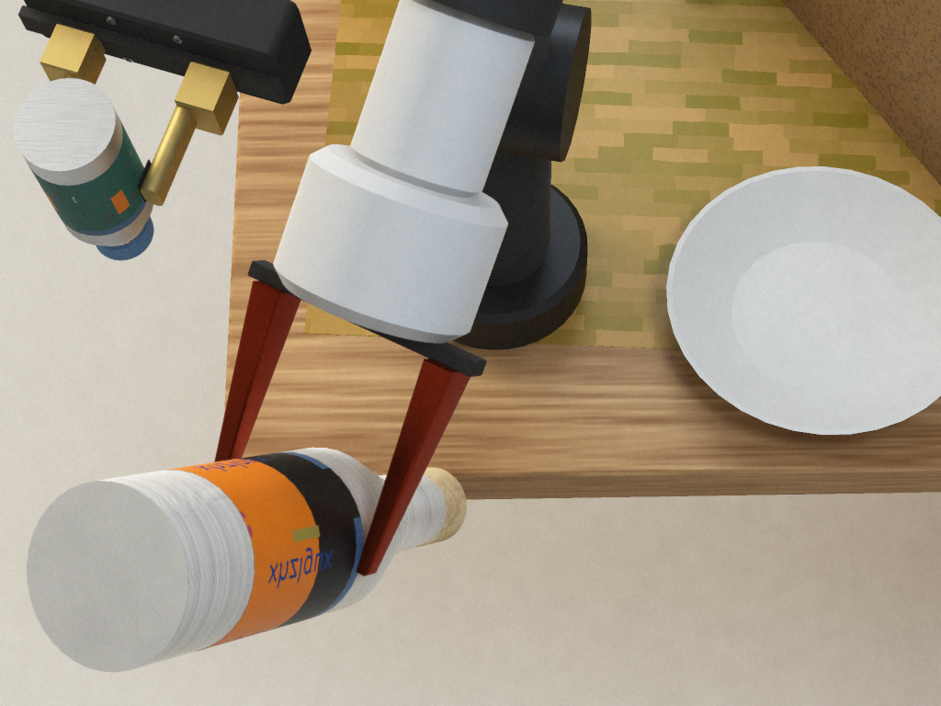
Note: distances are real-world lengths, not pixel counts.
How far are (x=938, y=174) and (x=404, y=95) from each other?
0.60 m

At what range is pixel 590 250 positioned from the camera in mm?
1308

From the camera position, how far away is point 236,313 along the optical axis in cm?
129.3

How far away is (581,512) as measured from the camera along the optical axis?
2.20 metres

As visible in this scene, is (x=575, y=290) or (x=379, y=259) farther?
(x=575, y=290)

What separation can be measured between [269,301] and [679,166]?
540 millimetres

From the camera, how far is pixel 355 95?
1362 millimetres

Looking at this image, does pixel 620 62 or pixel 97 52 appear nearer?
pixel 97 52

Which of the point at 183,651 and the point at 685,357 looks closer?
the point at 183,651

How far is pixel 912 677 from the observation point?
6.924 ft

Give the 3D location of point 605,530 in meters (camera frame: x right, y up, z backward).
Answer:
(0.124, -0.163, -2.186)

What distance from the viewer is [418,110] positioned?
0.79 m

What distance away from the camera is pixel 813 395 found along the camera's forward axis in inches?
49.38

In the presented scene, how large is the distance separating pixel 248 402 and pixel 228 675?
51.69 inches

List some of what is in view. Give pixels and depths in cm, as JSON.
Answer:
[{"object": "bottle", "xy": [85, 165], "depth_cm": 104.4}]

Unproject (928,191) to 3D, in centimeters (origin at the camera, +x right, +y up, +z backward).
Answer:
(25.5, 9.0, -132.3)

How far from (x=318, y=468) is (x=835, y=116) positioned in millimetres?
605

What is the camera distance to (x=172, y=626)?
2.402ft
